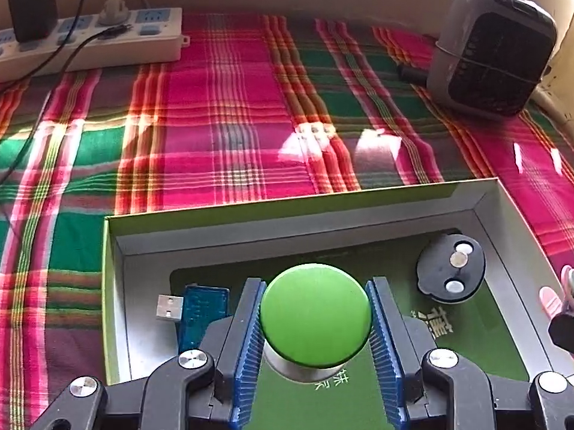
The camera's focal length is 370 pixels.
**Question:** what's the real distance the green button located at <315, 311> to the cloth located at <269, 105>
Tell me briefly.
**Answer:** 22.0 cm

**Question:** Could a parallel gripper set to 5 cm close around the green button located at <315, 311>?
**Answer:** Yes.

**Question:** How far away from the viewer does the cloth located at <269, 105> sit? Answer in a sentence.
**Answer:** I'd estimate 29.2 cm.

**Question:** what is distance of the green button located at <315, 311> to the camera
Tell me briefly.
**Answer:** Estimated at 10.1 cm.

